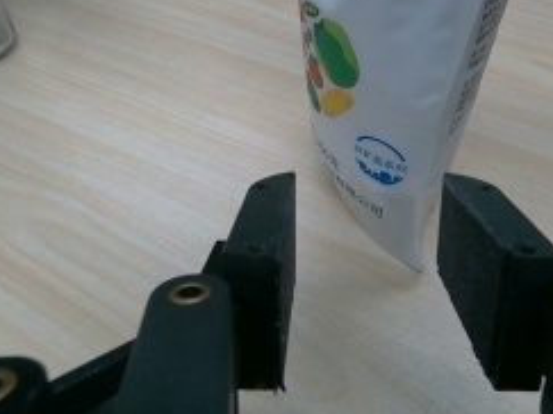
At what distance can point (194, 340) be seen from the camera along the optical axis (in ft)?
0.205

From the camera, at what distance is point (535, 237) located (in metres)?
0.074

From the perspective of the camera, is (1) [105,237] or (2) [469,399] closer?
(2) [469,399]

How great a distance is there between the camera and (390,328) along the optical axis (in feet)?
0.517

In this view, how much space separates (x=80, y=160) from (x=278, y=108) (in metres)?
0.086

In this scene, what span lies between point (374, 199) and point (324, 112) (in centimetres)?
3.2

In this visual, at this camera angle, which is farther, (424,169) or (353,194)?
(353,194)

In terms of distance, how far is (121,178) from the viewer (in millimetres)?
202

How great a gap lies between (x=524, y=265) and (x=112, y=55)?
23.5 cm

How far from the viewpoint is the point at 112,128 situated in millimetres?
221

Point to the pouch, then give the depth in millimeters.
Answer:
(392, 80), 120 millimeters

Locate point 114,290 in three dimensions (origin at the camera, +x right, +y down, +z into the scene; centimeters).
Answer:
(-5.3, 2.7, 17.1)

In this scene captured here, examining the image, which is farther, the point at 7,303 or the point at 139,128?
the point at 139,128

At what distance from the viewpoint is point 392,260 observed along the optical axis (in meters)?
0.173

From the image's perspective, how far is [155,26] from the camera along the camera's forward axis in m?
0.270

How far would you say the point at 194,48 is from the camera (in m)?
0.256

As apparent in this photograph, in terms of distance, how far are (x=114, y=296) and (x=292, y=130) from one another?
0.098 meters

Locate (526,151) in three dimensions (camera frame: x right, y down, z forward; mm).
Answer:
(109, -24, 204)
